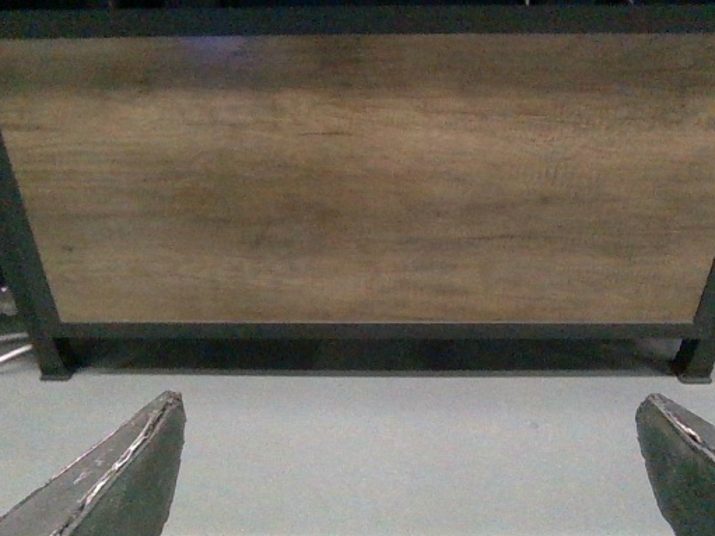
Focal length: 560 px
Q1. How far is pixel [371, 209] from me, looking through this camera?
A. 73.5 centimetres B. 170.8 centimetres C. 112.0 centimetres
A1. A.

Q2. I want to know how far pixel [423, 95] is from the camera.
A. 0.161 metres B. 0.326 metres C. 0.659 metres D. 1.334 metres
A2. C.

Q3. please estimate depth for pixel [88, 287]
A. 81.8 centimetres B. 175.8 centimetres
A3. A.

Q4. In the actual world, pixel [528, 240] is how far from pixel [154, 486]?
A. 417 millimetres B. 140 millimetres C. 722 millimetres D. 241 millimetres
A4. C.

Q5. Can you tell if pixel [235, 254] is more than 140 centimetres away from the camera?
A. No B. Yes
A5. A.

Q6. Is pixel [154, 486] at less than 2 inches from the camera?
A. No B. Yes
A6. A.

